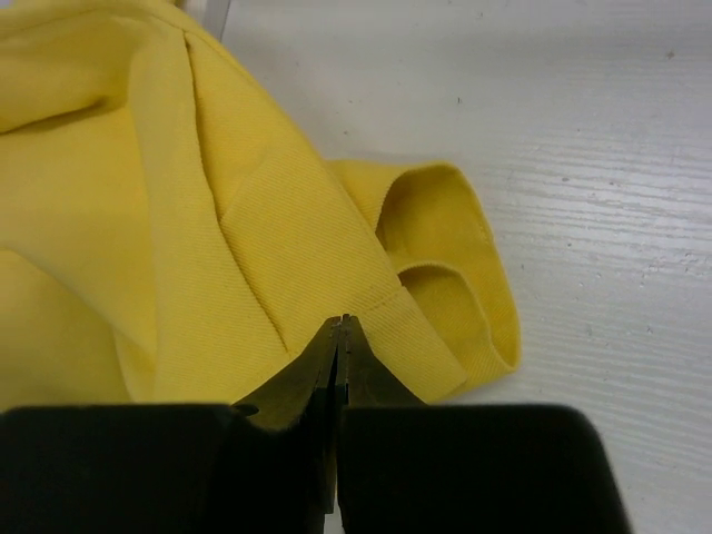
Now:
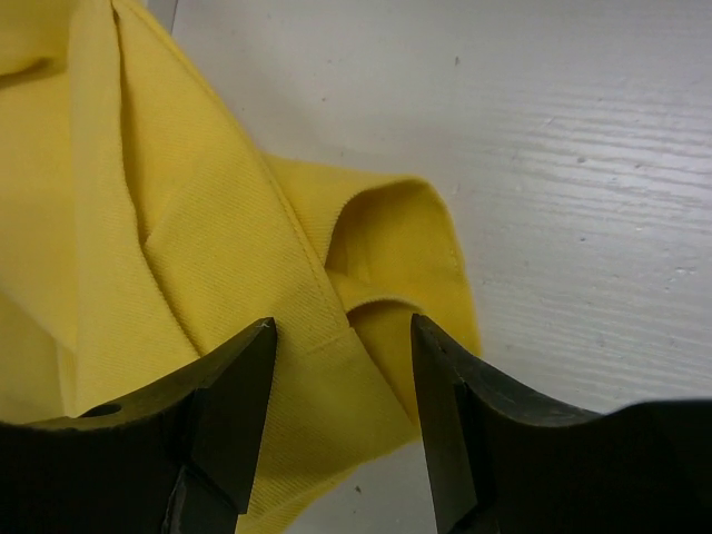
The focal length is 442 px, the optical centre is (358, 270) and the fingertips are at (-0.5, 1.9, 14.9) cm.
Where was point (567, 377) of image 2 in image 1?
[562, 363]
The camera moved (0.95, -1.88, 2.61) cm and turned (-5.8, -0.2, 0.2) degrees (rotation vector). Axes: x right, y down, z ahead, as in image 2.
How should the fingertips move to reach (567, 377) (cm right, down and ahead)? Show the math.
Same point in image 1: (562, 363)
Lens distortion: small
Without the rotation = (562, 363) rotated by (5.8, 0.2, -0.2) degrees = (561, 317)
Shift in y = 317 - 377 = -60 px
Pixels from centre = 317 - 270 = 47 px
Depth = (focal length × move down - pixels from centre × move ahead) / shift = (442 × (-1.88) - 47 × 2.61) / (-60) = (-830.96 - 122.67) / (-60) = -953.63 / (-60) = 15.9 cm
Right of the camera = (x - centre x) × depth / focal length = (567 - 358) × 15.9 / 442 = 7.5 cm
Down from the camera = (y - centre y) × depth / focal length = (377 - 270) × 15.9 / 442 = 3.8 cm
From the fingertips = (right, down, depth) - fingertips = (7.5, 3.8, 15.9) - (-0.5, 1.9, 14.9) = (8.0, 1.9, 1.0) cm
Between the fingers? no
